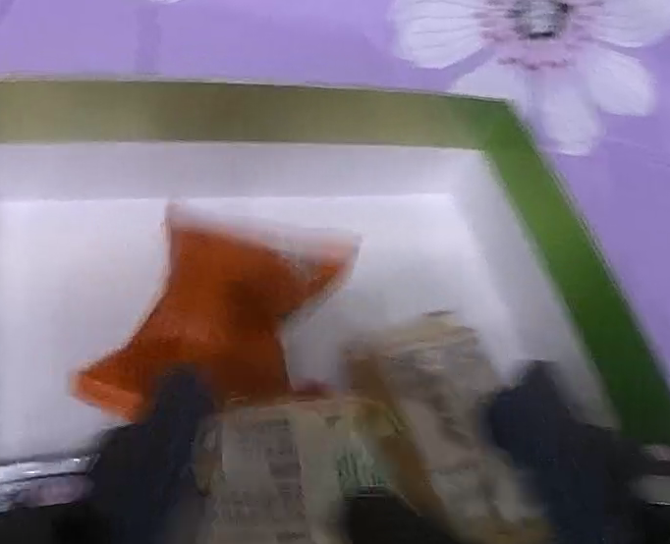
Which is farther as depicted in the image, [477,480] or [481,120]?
[481,120]

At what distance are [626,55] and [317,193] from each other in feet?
1.02

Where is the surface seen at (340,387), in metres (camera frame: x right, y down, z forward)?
(0.002, 0.047, 0.242)

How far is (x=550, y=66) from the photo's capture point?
423mm

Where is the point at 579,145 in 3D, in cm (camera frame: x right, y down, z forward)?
(17.0, -8.6, 39.1)

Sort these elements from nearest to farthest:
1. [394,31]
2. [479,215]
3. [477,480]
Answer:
[477,480], [479,215], [394,31]

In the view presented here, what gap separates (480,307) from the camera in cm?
28.8

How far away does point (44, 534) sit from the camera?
0.08 meters

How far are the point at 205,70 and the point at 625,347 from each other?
264 mm

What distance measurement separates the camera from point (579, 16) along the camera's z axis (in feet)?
1.37

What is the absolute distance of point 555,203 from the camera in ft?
0.83

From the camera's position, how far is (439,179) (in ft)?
1.02

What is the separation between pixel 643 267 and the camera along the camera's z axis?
340 millimetres

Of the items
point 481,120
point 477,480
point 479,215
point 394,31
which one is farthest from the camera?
point 394,31

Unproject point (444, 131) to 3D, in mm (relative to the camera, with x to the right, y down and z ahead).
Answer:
(52, -66, 278)

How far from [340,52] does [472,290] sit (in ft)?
0.64

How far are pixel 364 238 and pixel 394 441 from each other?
0.346ft

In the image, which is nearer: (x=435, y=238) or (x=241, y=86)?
(x=241, y=86)

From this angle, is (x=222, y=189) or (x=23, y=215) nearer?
(x=23, y=215)

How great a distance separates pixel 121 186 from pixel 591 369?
216 millimetres

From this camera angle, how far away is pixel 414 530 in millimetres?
101

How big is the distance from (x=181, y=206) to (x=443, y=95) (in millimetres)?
127

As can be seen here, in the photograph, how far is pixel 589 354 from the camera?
0.24m
